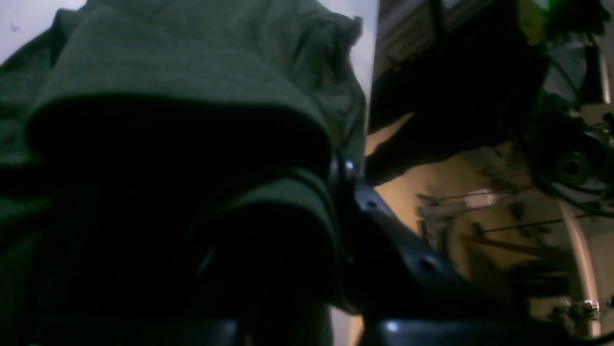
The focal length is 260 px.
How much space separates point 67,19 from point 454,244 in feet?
7.957

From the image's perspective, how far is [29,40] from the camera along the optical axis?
0.127 meters

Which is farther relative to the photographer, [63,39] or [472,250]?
[472,250]

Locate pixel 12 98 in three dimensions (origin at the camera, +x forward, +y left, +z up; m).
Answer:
(0.116, 0.137, 0.035)

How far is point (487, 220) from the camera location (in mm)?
2465

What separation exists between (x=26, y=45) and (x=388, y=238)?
0.189 metres

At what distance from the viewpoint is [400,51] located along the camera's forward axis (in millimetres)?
815

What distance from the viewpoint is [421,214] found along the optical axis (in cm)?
200.3

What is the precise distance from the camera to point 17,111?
116mm

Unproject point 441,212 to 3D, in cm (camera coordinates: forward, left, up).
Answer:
(199.0, -99.1, -27.7)

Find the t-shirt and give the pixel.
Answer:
[167,96]

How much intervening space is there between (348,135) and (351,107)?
0.040 m

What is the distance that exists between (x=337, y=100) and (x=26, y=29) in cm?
23.0

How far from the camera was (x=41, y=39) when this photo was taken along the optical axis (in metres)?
0.130

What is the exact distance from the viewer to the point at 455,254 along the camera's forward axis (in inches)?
81.17

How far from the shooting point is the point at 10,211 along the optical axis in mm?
98

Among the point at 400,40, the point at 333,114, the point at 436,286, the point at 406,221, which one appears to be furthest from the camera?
the point at 406,221

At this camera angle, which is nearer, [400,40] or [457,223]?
[400,40]
